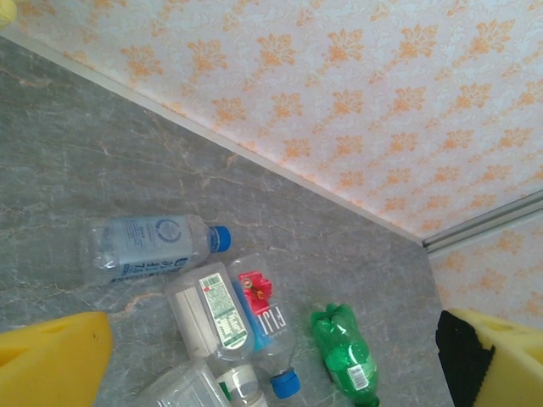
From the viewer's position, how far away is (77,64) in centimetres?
45.2

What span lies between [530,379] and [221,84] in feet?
1.640

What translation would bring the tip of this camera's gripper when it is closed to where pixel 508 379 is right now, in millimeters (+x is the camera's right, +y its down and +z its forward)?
(47, 0, -28)

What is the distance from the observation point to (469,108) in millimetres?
530

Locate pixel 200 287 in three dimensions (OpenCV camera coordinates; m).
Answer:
(-0.067, 0.084, 0.336)

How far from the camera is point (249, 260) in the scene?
405 millimetres

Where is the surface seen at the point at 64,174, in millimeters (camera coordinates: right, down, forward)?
(-224, -33, 365)

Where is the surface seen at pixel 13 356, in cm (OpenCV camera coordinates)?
(-5.5, 3.3, 7.2)

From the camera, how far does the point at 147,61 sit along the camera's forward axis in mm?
469

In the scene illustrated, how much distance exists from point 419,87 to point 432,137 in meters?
0.117

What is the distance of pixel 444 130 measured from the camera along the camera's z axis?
1.857 ft

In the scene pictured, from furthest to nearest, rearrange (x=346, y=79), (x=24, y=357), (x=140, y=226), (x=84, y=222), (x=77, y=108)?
(x=346, y=79), (x=77, y=108), (x=84, y=222), (x=140, y=226), (x=24, y=357)

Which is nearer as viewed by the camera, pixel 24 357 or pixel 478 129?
pixel 24 357

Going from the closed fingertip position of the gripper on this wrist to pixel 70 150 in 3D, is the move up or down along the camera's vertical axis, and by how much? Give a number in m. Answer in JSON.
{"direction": "up", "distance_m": 0.097}

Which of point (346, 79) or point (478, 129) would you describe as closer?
point (346, 79)

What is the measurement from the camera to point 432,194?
713mm

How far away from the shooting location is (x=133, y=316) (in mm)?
342

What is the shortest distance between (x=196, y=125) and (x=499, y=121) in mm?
499

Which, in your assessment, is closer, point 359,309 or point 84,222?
point 84,222

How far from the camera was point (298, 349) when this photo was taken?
44.7cm

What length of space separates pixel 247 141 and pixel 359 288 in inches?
12.81

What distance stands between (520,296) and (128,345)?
741 millimetres

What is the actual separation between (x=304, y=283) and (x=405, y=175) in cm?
32.2

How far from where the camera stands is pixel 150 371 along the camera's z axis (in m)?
0.327

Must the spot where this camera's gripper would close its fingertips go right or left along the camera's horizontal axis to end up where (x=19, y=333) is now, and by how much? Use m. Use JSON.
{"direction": "left", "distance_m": 0.060}

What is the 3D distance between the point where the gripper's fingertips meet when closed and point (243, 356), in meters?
0.272

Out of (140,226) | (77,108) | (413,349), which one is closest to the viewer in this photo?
(140,226)
